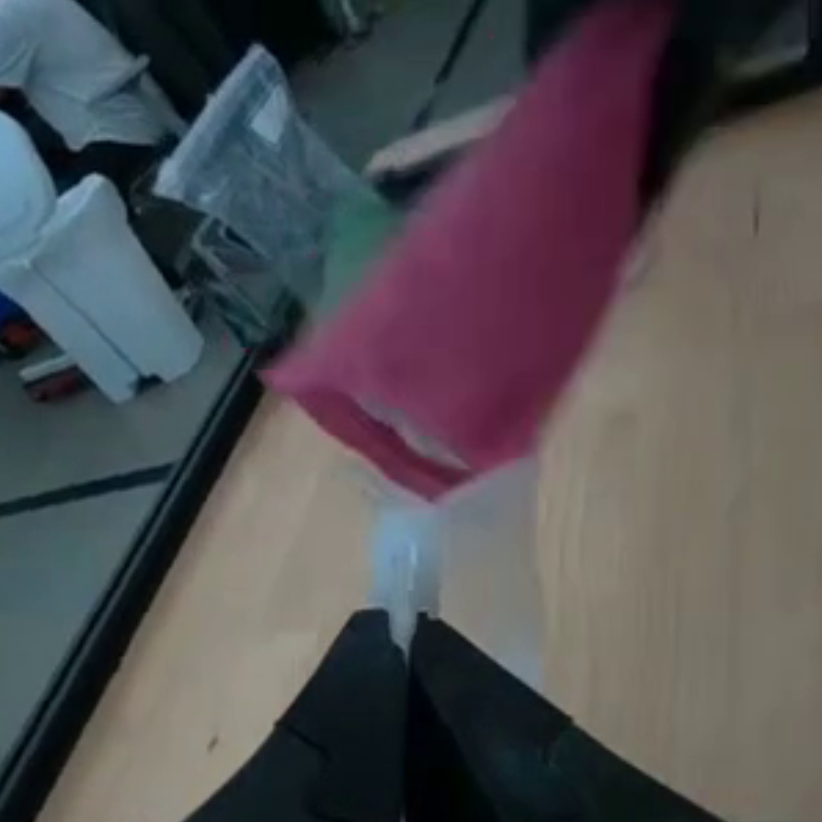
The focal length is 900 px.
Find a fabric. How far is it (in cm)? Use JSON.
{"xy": [431, 379], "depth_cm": 15.5}
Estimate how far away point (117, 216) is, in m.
2.486
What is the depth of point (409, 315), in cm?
15.7
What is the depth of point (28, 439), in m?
3.029
